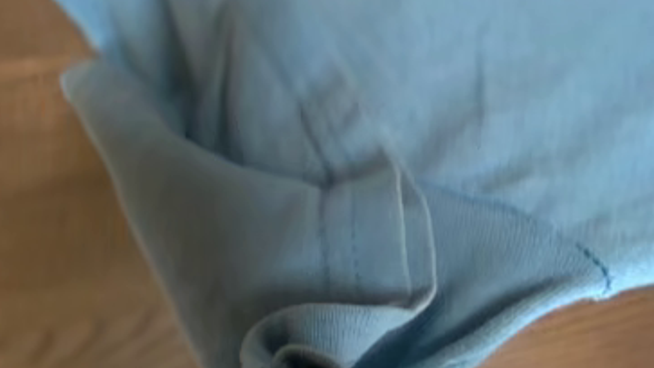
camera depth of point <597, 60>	27.9 cm
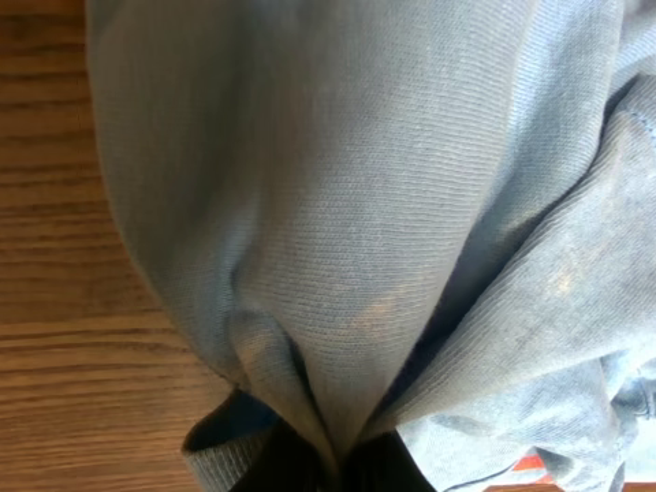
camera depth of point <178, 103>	11.8 cm
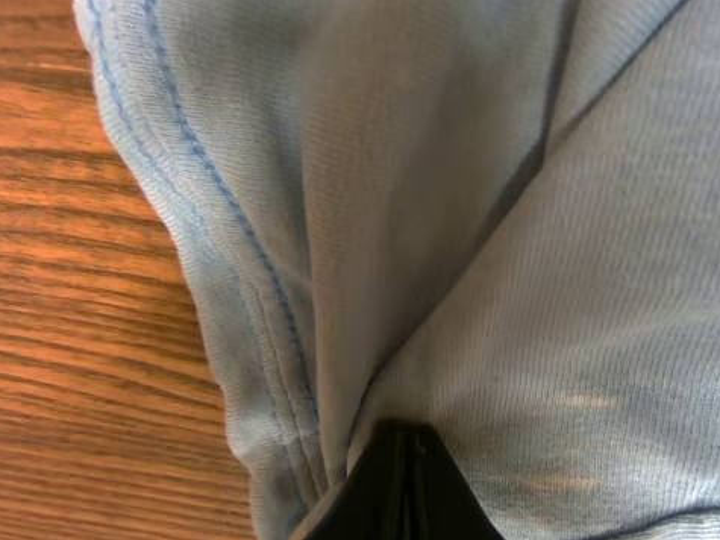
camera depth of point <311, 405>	10.0 cm
